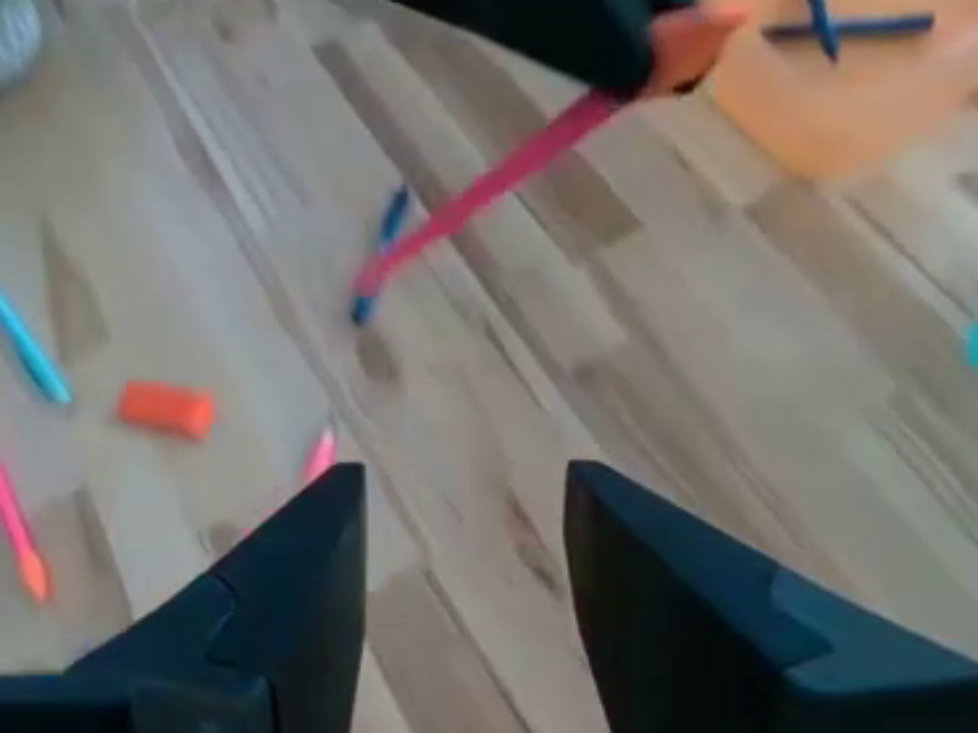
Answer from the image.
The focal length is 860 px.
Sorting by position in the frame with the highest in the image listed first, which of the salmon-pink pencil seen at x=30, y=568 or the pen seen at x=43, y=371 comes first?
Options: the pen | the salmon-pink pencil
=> the pen
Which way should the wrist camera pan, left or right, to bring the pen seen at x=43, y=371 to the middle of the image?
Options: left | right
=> left
